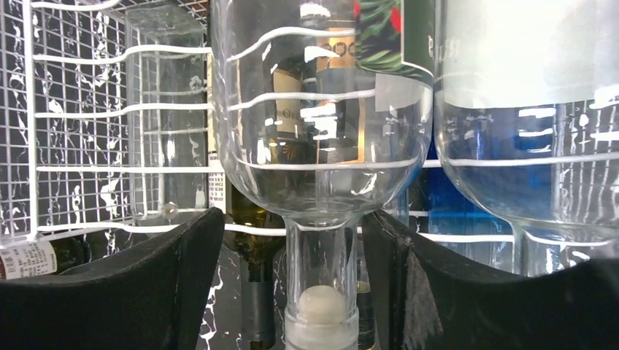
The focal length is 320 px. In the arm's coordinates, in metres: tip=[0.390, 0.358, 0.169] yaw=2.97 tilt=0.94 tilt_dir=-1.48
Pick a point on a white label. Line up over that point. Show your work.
White label: at (28, 260)
Going straight down, the gripper lands at: (293, 215)
Error right in the picture ≈ -0.319 m
Error up in the picture ≈ -0.062 m
Picture right, in the arm's axes = (cos(yaw), sin(yaw)) = (cos(2.97), sin(2.97)) = (-0.985, 0.171)
Picture up, in the arm's axes = (-sin(yaw), cos(yaw)) = (-0.171, -0.985)
Move = error right · picture right + error up · picture up = -0.319 · (-0.985, 0.171) + (-0.062) · (-0.171, -0.985) = (0.325, 0.007) m
Target = tip + move = (0.390, 0.358) + (0.325, 0.007) = (0.715, 0.365) m
Distance to move = √(0.325² + 0.007²) = 0.325 m
Lined up before the move (within 0.02 m)? 0.325 ≥ 0.02, so no
